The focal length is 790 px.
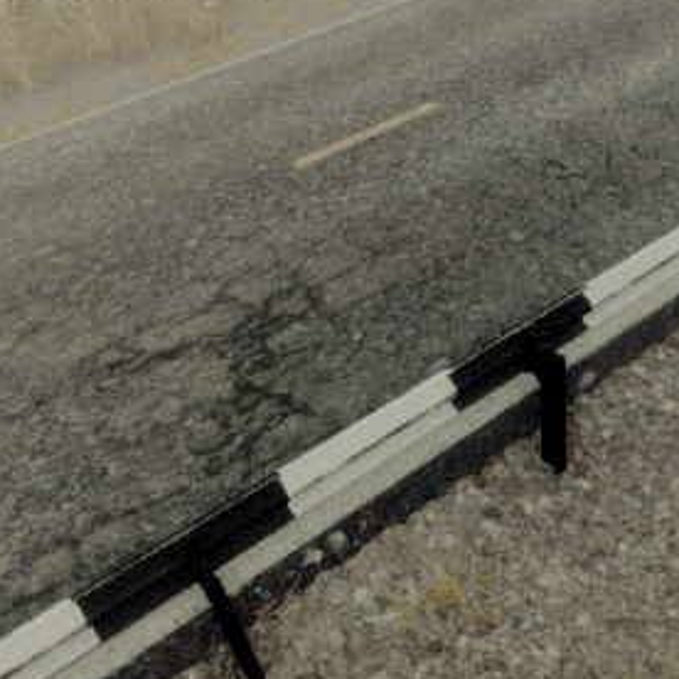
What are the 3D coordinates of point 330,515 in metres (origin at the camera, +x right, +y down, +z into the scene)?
(-0.04, 0.99, 4.43)

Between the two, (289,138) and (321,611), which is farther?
(289,138)

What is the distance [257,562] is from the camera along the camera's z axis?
4.28 meters

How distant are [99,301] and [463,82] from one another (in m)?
4.68

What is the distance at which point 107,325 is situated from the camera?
6.06 meters

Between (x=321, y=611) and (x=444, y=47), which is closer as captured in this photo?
(x=321, y=611)

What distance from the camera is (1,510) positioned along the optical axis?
15.8 feet

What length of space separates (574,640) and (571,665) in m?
0.13

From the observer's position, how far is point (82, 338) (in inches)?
236

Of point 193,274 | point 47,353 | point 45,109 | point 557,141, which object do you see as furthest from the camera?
point 45,109

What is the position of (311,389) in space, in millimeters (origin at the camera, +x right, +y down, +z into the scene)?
(-171, 332, 5190)

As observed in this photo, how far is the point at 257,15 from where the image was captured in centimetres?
1264

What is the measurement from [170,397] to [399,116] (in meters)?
4.25

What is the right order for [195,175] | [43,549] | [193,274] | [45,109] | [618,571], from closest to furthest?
[618,571]
[43,549]
[193,274]
[195,175]
[45,109]

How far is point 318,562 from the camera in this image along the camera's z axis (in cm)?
429

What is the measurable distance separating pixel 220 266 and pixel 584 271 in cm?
287

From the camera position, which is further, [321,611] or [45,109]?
[45,109]

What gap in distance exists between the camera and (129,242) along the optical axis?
6990 millimetres

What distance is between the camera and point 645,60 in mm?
8278

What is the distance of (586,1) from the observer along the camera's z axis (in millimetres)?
10025

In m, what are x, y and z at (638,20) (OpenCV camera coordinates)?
(3.58, -3.80, 9.17)

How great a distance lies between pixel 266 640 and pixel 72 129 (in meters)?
7.45

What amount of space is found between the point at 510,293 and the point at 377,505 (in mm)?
2010
